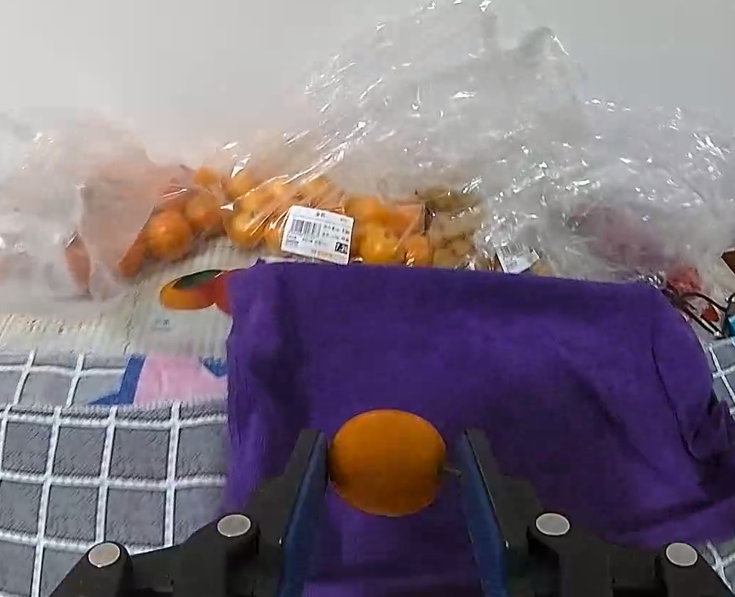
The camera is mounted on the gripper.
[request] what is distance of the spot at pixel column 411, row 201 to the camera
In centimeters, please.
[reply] Estimated at 35.7 centimeters.
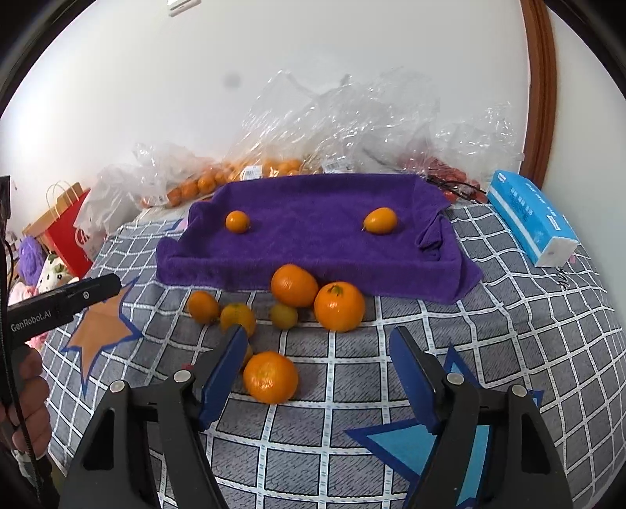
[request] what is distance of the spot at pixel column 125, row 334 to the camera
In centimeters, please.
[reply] Estimated at 21.2 centimeters.
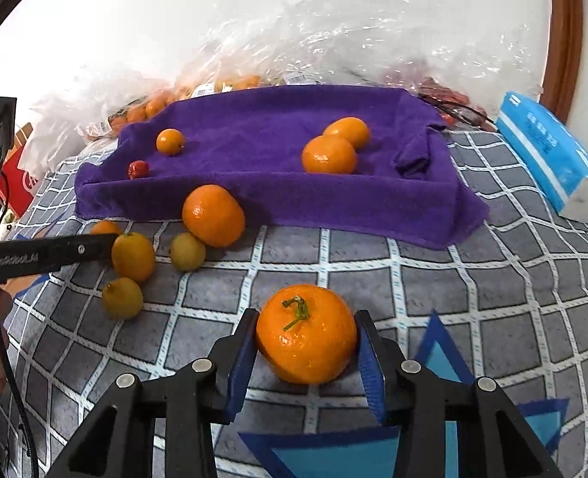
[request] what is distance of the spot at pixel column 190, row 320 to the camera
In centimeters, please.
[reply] Estimated at 13.7 centimeters.
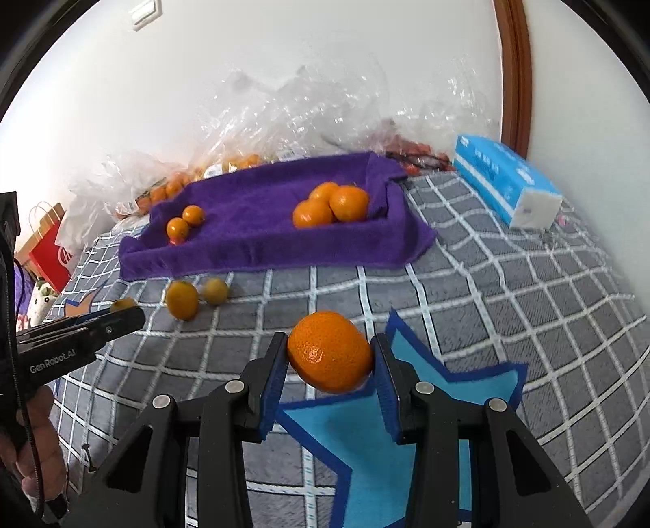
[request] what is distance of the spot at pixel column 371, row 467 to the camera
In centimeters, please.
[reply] Estimated at 10.4 centimeters.
